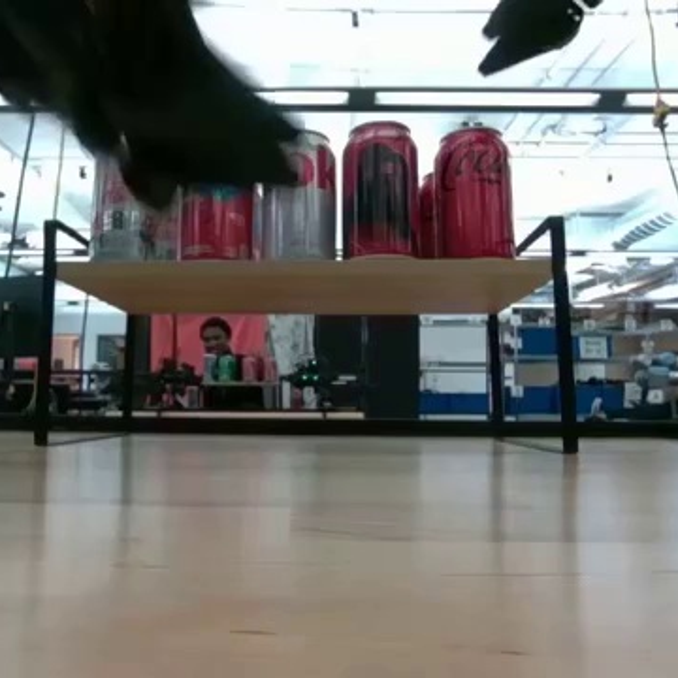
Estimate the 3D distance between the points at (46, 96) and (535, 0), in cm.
35.4
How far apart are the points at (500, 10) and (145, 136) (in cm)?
33.2
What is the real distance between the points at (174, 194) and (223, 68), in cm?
8.6
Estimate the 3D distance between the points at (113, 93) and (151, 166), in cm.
9.0
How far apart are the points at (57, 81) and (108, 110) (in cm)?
1.9
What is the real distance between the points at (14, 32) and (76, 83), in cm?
2.4
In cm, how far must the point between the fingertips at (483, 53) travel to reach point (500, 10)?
5.1
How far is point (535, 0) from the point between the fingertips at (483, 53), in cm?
6.5
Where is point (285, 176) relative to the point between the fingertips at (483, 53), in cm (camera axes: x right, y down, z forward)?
-15.9, 15.2, -19.9
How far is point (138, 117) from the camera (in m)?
0.23
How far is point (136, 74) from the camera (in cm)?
22.7
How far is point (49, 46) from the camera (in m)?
0.19
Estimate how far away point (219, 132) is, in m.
0.24
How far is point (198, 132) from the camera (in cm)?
24.1
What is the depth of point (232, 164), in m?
0.30
